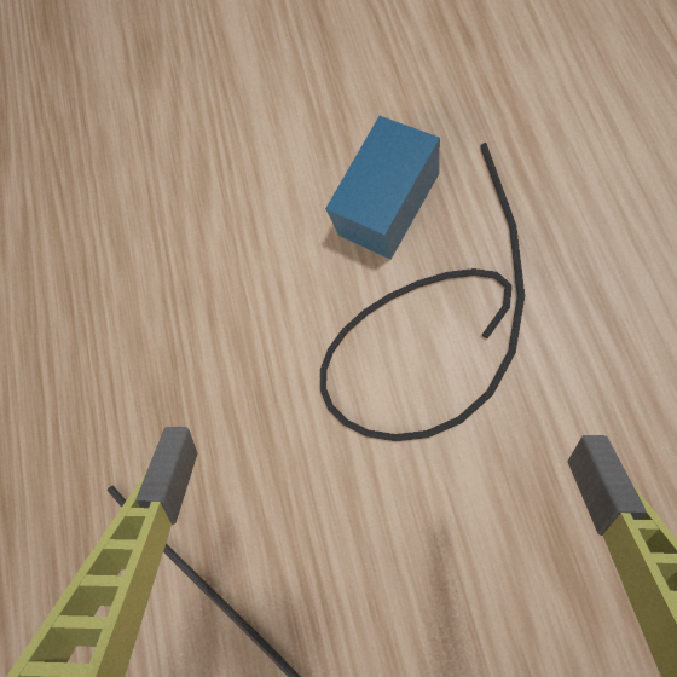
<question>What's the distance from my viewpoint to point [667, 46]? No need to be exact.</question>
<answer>30 cm.</answer>
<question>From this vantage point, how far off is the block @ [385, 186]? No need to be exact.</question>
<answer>28 cm.</answer>
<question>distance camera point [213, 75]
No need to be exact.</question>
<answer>38 cm.</answer>
